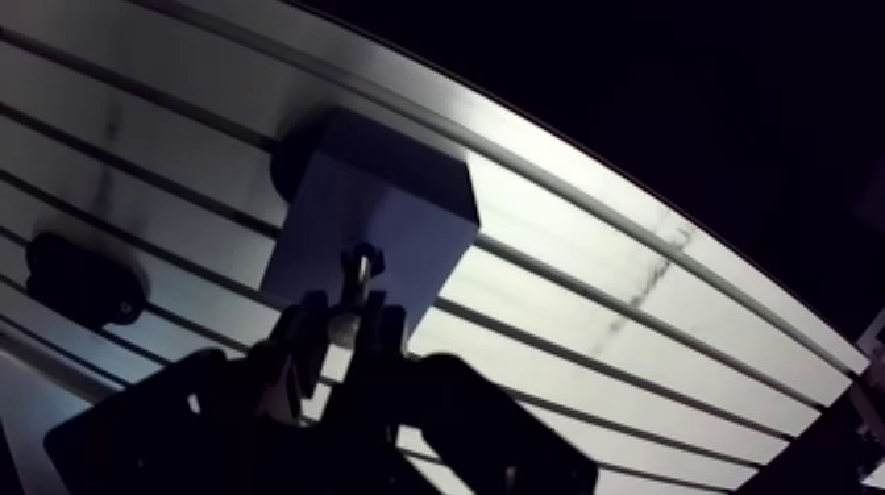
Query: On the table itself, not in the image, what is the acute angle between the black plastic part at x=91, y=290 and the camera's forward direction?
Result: 58 degrees
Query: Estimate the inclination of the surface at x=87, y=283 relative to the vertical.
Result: 57 degrees
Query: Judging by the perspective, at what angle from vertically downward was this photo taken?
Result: 31 degrees
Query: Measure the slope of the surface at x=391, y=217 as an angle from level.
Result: 1 degree
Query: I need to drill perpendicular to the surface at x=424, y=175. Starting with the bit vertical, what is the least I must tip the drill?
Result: 90 degrees
